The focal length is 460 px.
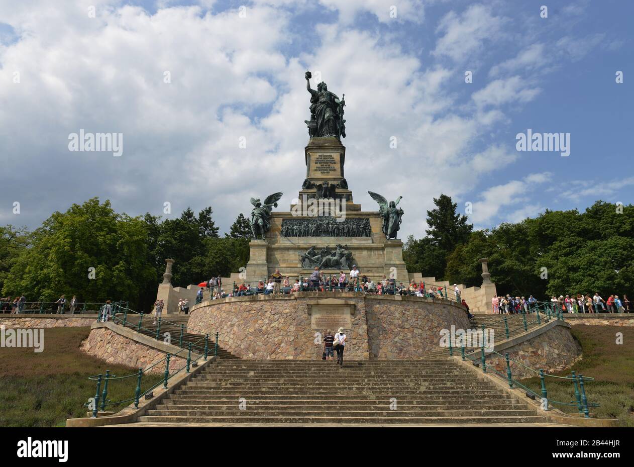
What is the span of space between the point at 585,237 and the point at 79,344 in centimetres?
4060

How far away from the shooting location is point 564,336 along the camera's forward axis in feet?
73.4

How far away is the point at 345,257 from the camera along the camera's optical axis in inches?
1211

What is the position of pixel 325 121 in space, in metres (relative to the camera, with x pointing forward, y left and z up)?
(39.27, -0.76, 9.62)

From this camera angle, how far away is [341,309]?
20.7m

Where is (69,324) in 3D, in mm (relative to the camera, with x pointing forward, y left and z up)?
(26665, 14469, -5307)

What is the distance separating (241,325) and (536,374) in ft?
42.4

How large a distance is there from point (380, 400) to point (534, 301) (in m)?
21.5

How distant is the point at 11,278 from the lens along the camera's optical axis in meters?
35.3

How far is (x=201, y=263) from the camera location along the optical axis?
169 ft

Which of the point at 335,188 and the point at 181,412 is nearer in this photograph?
the point at 181,412

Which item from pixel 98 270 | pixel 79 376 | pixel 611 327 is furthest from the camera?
pixel 98 270

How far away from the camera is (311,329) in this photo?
20473mm

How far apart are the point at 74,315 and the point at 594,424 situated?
26.8 metres

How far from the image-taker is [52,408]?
1278cm

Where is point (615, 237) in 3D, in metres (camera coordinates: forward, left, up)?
(38.14, -25.00, -0.30)

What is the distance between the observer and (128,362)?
19.1 meters

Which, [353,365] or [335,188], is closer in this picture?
[353,365]

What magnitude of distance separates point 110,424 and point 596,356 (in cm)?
2062

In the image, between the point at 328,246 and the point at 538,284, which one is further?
the point at 538,284

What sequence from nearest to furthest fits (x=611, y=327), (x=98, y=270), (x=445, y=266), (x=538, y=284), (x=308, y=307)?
(x=308, y=307), (x=611, y=327), (x=98, y=270), (x=538, y=284), (x=445, y=266)

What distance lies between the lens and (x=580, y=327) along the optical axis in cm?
2629

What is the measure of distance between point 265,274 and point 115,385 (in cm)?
1627
